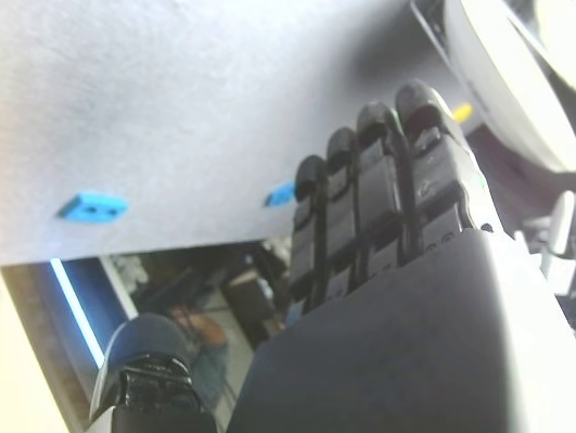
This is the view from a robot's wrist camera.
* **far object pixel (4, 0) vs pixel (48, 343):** pixel (48, 343)
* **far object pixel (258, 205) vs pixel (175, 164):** pixel (258, 205)
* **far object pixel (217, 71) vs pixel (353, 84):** pixel (353, 84)
